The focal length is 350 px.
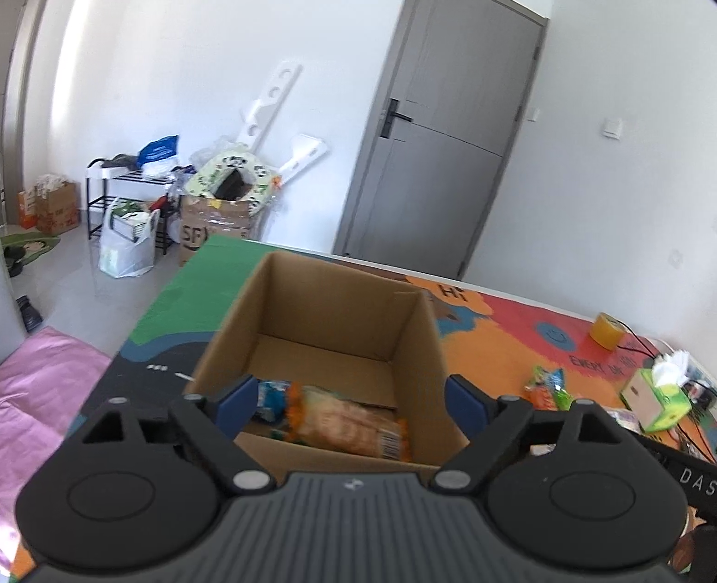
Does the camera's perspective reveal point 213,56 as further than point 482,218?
No

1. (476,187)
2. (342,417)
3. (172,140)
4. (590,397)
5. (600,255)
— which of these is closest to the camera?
(342,417)

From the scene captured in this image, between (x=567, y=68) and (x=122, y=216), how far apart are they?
239.8 cm

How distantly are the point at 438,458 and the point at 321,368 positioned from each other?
6.40 inches

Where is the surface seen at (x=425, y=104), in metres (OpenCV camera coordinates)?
(0.371, -1.026, 1.667)

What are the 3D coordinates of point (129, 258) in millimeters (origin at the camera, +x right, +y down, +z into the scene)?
(-1149, -173, 1449)

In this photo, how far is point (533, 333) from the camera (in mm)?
543

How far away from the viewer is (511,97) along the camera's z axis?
1.646m

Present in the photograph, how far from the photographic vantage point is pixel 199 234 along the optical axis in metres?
1.611

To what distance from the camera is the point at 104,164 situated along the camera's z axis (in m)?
1.474

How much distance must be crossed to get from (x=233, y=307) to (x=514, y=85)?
2.101 m

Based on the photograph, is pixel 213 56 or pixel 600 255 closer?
pixel 600 255

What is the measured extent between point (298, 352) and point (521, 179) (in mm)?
1769

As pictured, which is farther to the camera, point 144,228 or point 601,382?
point 144,228

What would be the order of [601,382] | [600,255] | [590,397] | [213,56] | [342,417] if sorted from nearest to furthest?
[342,417], [590,397], [601,382], [600,255], [213,56]

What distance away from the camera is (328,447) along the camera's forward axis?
19.8cm

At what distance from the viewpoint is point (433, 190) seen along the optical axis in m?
1.918

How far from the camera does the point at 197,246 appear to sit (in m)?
1.646

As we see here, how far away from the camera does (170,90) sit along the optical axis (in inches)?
58.55

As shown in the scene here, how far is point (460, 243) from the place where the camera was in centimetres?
209.9

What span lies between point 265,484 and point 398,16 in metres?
2.037

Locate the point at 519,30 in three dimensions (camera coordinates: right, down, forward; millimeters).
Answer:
(956, -1541, 1423)

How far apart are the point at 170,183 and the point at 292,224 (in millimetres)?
744
